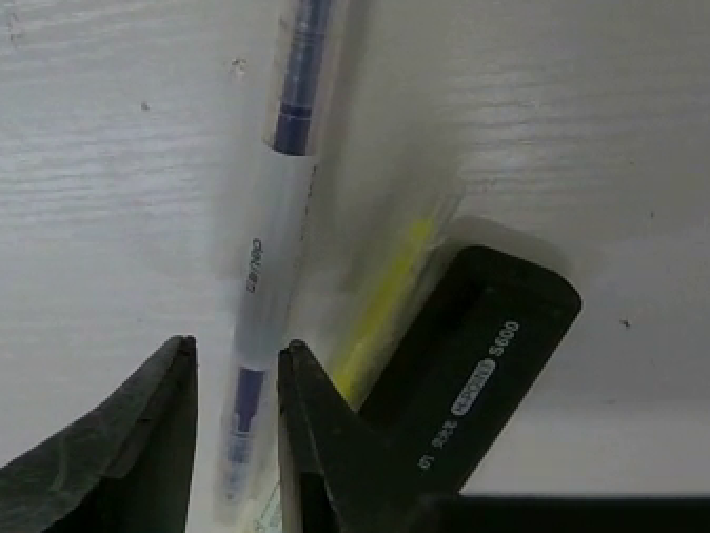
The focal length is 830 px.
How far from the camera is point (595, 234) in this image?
148 mm

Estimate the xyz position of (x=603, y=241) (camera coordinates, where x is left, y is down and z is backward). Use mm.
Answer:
(-43, -4, -149)

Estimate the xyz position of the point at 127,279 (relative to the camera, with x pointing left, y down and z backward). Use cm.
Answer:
(4.5, 0.2, -15.9)

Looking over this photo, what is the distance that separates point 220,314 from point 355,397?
3.3cm

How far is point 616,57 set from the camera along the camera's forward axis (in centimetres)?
12.9

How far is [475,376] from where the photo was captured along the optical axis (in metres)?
0.15

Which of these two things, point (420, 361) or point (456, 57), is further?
point (420, 361)

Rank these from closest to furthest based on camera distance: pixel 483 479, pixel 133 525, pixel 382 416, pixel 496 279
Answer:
1. pixel 133 525
2. pixel 496 279
3. pixel 382 416
4. pixel 483 479

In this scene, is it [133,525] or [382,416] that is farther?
[382,416]

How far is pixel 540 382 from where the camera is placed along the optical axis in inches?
6.68

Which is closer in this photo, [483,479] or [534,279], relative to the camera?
[534,279]

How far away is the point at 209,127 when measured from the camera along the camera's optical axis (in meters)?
0.14

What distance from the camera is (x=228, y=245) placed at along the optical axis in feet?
0.50

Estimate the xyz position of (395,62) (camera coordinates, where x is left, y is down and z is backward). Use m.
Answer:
(-0.006, -0.032, -0.131)

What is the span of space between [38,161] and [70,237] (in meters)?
0.02

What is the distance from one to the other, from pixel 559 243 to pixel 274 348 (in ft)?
0.18

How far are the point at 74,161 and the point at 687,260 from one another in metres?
0.11

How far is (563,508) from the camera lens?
3.5 cm

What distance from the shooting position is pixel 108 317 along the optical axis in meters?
0.17

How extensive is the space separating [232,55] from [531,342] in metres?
0.07

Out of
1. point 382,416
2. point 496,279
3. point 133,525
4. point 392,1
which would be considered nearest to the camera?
point 133,525

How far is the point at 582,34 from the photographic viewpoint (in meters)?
0.13
